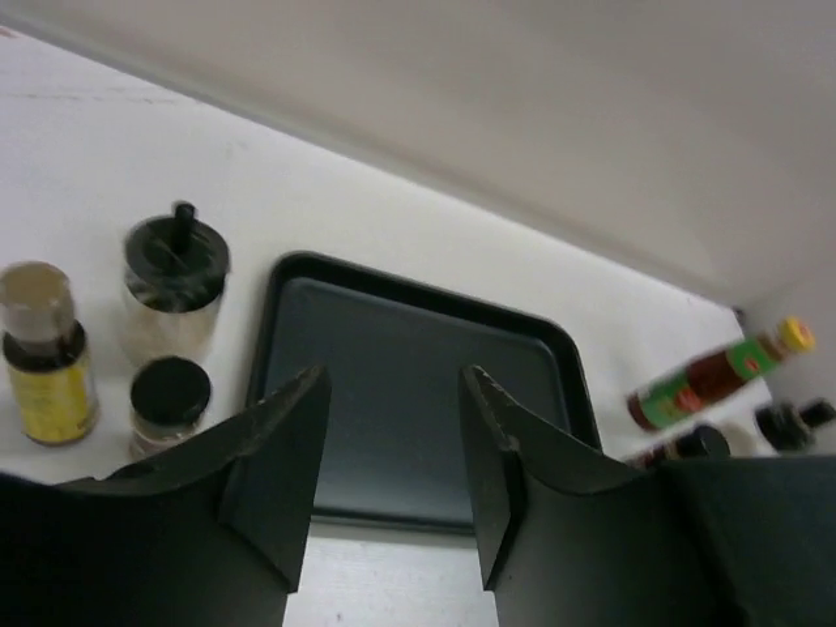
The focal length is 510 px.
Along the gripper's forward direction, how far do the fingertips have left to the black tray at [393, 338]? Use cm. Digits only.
21.7

